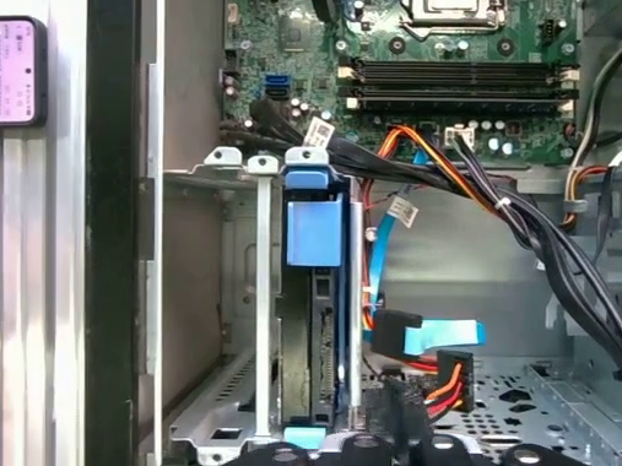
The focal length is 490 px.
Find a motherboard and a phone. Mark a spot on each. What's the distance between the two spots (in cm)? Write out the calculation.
Motherboard: pixel (432, 26), depth ≈ 33.6 cm
Phone: pixel (10, 44), depth ≈ 34.4 cm
Difference in the image plane ≈ 30.1 cm
Depth difference = 34.4 - 33.6 = 0.8 cm
Straight-line distance = sqrt(difference in the image plane^2 + depth difference^2) = sqrt(30.1^2 + 0.8^2) = 30.1 cm
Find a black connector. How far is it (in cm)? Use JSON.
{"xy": [448, 359], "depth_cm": 20.6}
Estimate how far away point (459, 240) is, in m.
0.358
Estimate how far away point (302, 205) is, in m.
0.199
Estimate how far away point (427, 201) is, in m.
0.358
